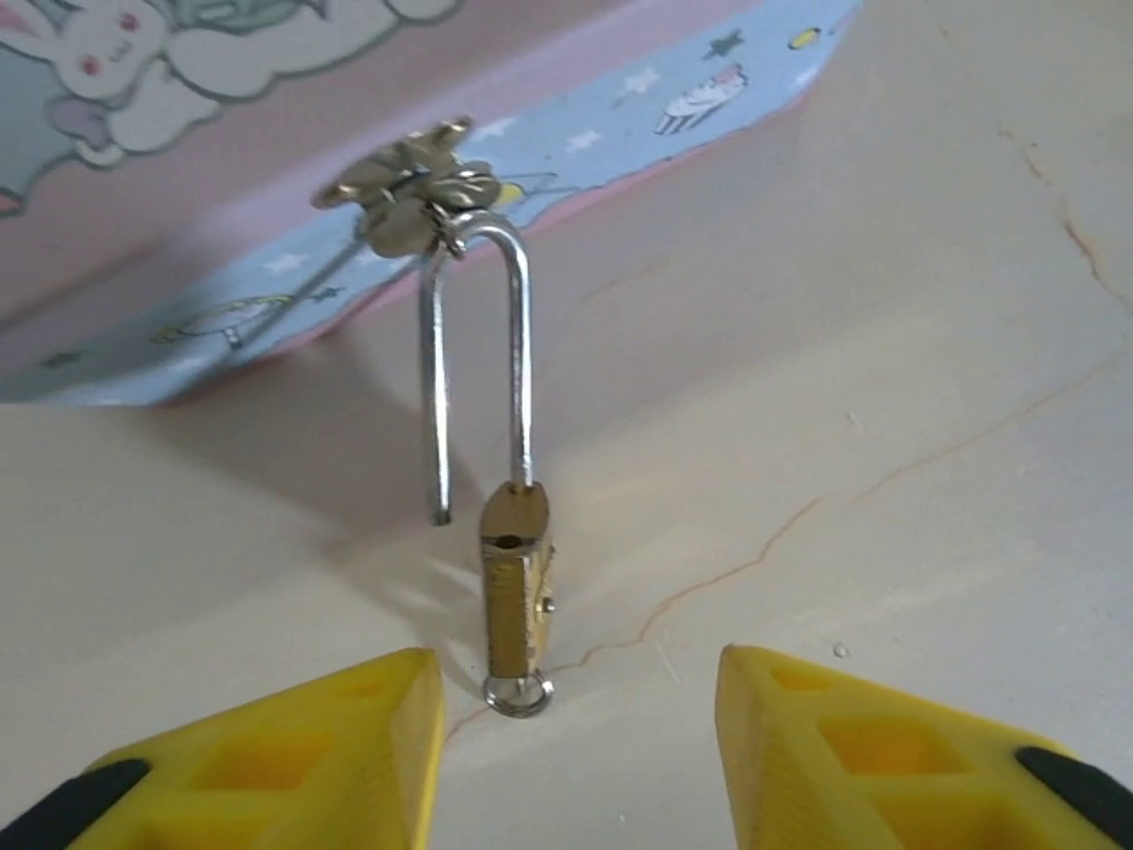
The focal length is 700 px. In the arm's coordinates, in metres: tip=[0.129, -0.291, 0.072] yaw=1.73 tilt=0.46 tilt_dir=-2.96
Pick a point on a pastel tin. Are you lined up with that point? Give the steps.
Pastel tin: at (585, 107)
Going straight down, the gripper lands at: (582, 585)
Gap right in the image ≈ 0.002 m
Gap up in the image ≈ 0.082 m
Image right, in the arm's axes = (cos(yaw), sin(yaw)) = (cos(1.73), sin(1.73)) = (-0.159, 0.987)
Image up, in the arm's axes = (-sin(yaw), cos(yaw)) = (-0.987, -0.159)
Move = gap right × image right + gap up × image up = 0.002 × (-0.159, 0.987) + 0.082 × (-0.987, -0.159) = (-0.081, -0.011) m
Target = tip + move = (0.129, -0.291) + (-0.081, -0.011) = (0.048, -0.302) m
Distance to move = √((-0.081)² + (-0.011)²) = 0.082 m
Lined up (within 0.02 m)? 0.082 ≥ 0.02, so no
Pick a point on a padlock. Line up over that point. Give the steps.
Padlock: at (517, 590)
Going straight down, the gripper lands at: (582, 585)
Gap right in the image ≈ -0.011 m
Gap up in the image ≈ 0.005 m
Image right, in the arm's axes = (cos(yaw), sin(yaw)) = (cos(1.73), sin(1.73)) = (-0.159, 0.987)
Image up, in the arm's axes = (-sin(yaw), cos(yaw)) = (-0.987, -0.159)
Move = gap right × image right + gap up × image up = -0.011 × (-0.159, 0.987) + 0.005 × (-0.987, -0.159) = (-0.003, -0.012) m
Target = tip + move = (0.129, -0.291) + (-0.003, -0.012) = (0.126, -0.303) m
Distance to move = √((-0.003)² + (-0.012)²) = 0.012 m
Lined up before moving (within 0.02 m)? 0.012 < 0.02, so yes
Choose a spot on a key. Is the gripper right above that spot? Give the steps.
Key: at (517, 695)
Going straight down, the gripper lands at: (582, 585)
Gap right in the image ≈ -0.015 m
Gap up in the image ≈ -0.024 m
Image right, in the arm's axes = (cos(yaw), sin(yaw)) = (cos(1.73), sin(1.73)) = (-0.159, 0.987)
Image up, in the arm's axes = (-sin(yaw), cos(yaw)) = (-0.987, -0.159)
Move = gap right × image right + gap up × image up = -0.015 × (-0.159, 0.987) + (-0.024) × (-0.987, -0.159) = (0.026, -0.011) m
Target = tip + move = (0.129, -0.291) + (0.026, -0.011) = (0.155, -0.302) m
Distance to move = √(0.026² + (-0.011)²) = 0.028 m
Lined up (within 0.02 m)? 0.028 ≥ 0.02, so no
